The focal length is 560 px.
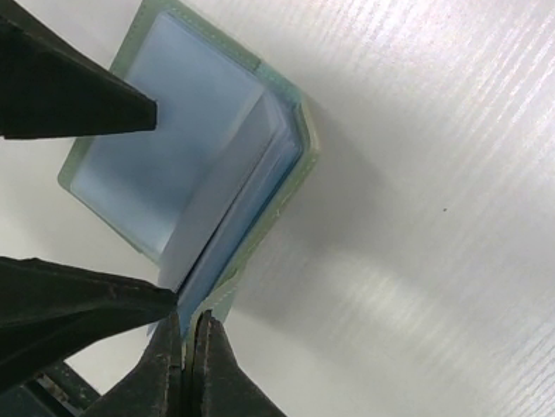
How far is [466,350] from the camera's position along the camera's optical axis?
0.216 meters

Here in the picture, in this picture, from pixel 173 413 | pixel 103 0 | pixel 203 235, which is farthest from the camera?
pixel 103 0

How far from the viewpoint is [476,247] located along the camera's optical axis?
8.30 inches

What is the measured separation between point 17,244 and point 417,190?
0.680ft

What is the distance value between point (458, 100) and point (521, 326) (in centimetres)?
8.5

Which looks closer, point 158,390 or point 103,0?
point 158,390

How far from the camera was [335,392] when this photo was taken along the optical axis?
0.775ft

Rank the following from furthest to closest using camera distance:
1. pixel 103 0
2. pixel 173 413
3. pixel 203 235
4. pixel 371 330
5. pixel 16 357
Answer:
pixel 103 0 > pixel 371 330 > pixel 203 235 > pixel 16 357 > pixel 173 413

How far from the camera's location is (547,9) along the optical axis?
0.196m

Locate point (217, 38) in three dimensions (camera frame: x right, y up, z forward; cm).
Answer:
(-2.5, 6.9, 23.3)

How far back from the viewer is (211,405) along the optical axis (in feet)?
0.277

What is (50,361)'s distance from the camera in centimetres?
15.9

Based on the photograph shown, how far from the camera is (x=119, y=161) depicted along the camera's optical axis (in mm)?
254

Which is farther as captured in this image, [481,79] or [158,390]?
[481,79]

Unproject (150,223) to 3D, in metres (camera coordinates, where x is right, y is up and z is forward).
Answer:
(-0.060, -0.007, 0.254)

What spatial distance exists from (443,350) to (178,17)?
173 millimetres

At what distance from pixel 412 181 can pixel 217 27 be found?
0.100 meters

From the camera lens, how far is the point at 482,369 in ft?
0.706

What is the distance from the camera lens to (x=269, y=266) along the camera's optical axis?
0.239 metres

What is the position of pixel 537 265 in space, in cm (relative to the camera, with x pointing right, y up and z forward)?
(9.2, -2.1, 20.5)

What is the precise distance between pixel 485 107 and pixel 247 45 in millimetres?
94

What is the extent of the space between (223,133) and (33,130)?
76 millimetres
